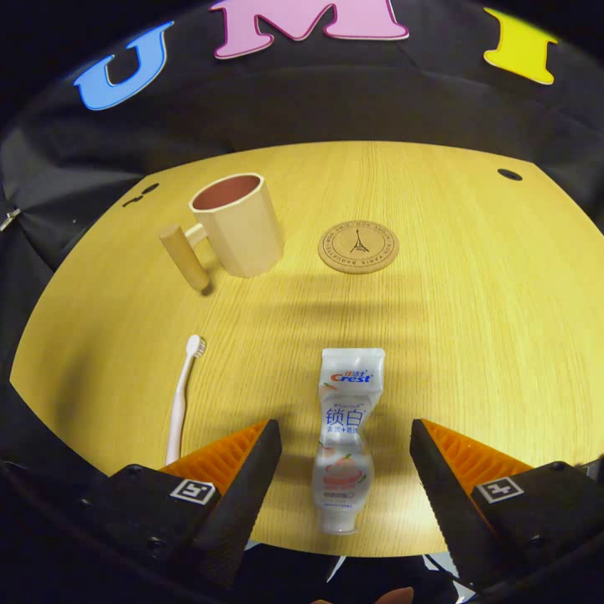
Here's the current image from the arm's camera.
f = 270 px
1. Someone faces the lens and wants the white toothpaste tube. Starting from the tan cup, which way should they reach, their left or right?
left
2. If some code reports x(the white toothpaste tube) > x(the tan cup) for this photo, which way across the image, left or right, does its x-axis run?
right
